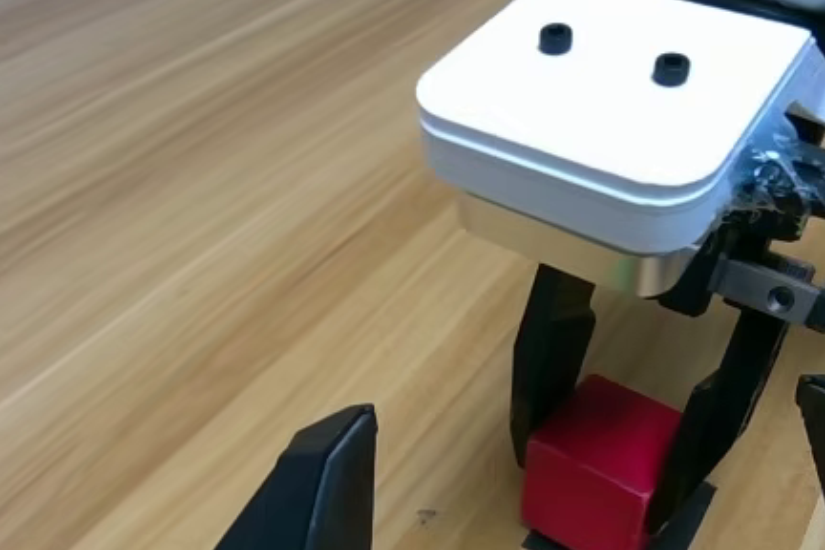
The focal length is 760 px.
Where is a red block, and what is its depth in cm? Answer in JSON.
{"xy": [596, 470], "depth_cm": 22.1}
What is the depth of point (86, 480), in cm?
27.9
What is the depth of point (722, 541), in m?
0.247
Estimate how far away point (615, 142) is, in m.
0.132
